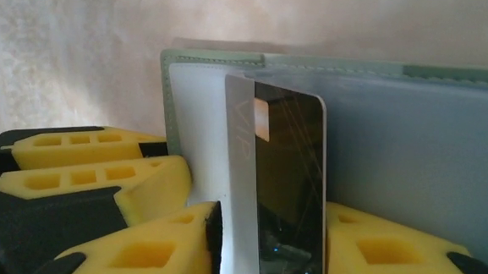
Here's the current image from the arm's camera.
Work out how the tool tip must move in its own frame to touch the card holder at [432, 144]. Measure in mm. Leave out the unit. Count right and up and forward as positive.
Answer: (37, 30, -7)
